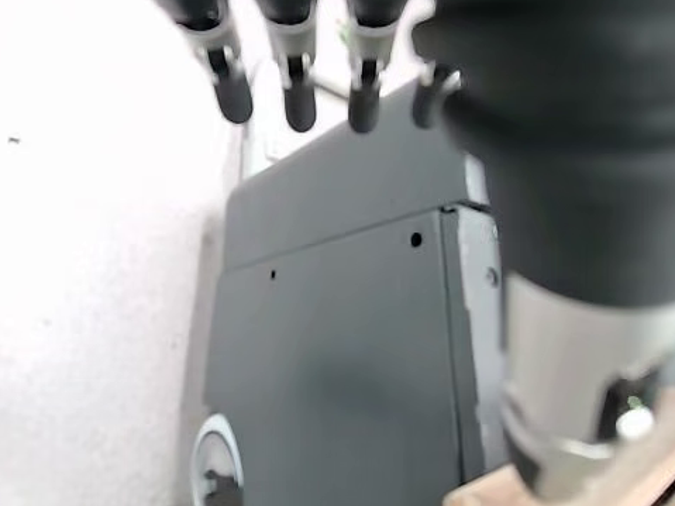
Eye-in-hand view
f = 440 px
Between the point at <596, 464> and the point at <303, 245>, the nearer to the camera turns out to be the point at <596, 464>.
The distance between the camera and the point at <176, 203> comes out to 64.3 cm.
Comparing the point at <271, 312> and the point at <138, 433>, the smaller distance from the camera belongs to the point at <271, 312>.
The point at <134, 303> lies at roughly 57.5 cm from the camera.
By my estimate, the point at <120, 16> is 66.2 cm from the camera.
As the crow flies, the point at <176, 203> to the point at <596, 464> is 63.6 cm.
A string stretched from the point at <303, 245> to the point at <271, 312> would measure 7.8 cm.
